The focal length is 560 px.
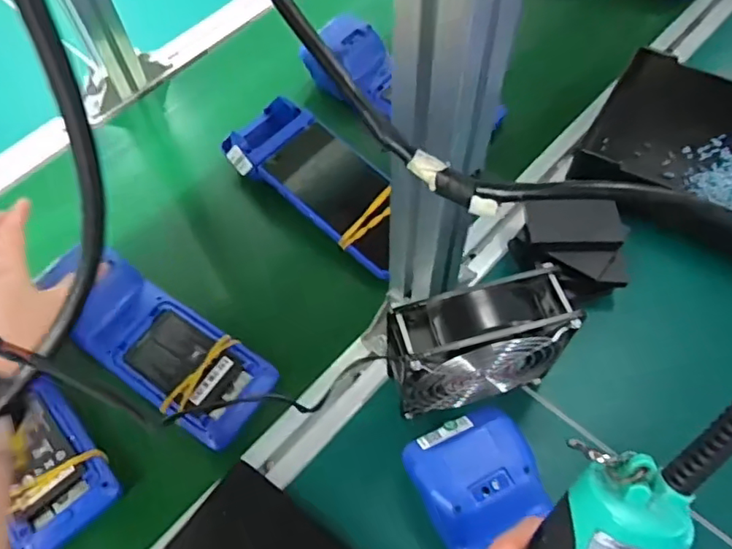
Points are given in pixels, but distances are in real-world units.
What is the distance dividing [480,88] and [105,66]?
48.7cm

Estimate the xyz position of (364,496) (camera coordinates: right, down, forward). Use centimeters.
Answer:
(-0.2, 16.9, 41.9)

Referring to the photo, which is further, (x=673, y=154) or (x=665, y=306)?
(x=673, y=154)

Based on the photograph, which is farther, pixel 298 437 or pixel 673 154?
pixel 673 154

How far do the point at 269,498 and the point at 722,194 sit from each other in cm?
47.3

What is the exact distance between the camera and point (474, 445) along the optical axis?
0.38 m

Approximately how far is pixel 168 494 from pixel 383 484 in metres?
0.17

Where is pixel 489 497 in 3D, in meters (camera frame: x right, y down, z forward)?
(0.079, 0.145, 0.364)

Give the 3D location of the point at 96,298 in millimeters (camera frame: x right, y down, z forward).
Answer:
(-236, 21, 477)

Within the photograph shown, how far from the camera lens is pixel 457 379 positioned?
1.304 feet

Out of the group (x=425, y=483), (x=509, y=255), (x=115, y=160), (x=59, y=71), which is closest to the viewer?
(x=59, y=71)

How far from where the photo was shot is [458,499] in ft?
1.20

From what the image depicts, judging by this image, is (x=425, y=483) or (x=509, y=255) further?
(x=509, y=255)

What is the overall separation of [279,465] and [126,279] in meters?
0.21

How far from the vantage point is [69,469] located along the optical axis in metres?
0.41

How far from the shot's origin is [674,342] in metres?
0.46

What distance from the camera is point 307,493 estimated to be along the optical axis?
42.5 centimetres

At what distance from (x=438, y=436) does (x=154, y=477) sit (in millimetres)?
233

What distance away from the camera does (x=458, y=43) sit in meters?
0.24

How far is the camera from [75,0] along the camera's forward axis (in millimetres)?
543

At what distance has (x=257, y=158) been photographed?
1.728ft

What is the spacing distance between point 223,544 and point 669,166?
515 millimetres

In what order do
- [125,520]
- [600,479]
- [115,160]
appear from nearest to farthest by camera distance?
[600,479] → [125,520] → [115,160]
